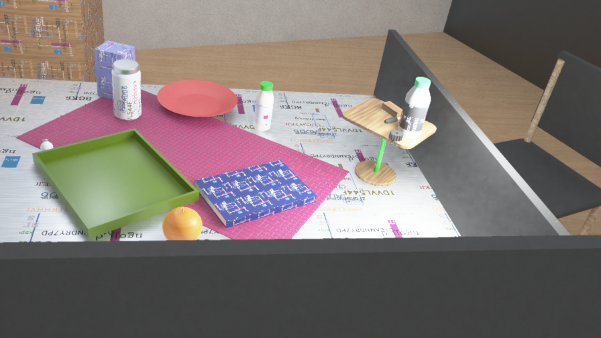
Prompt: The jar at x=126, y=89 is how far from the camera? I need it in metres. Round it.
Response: 1.3

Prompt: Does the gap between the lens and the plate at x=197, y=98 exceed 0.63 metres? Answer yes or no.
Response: yes

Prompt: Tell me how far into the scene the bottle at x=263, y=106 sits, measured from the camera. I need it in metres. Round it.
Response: 1.4

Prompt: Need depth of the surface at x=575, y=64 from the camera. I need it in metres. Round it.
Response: 2.1

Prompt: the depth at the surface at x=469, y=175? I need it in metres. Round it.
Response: 1.1

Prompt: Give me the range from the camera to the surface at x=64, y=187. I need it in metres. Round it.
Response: 1.1

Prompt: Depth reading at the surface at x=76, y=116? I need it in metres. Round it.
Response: 1.3

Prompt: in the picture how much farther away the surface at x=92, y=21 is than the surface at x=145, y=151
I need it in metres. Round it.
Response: 1.0

